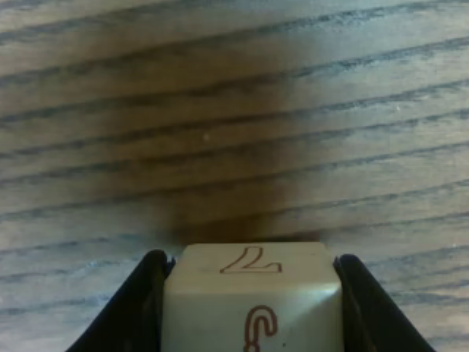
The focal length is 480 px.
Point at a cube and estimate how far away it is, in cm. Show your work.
Position in the image: (251, 305)
Endpoints: (163, 307), (340, 307)
Span in the image = 340 - 163 = 177 px
Physical span ≈ 3.0 cm
Distance from the camera = focal length * physical span / span in the image = 480 * 3.0 / 177 = 8.1 cm
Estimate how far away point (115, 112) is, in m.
0.104
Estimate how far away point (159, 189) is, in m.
0.107
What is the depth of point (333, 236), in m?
0.112
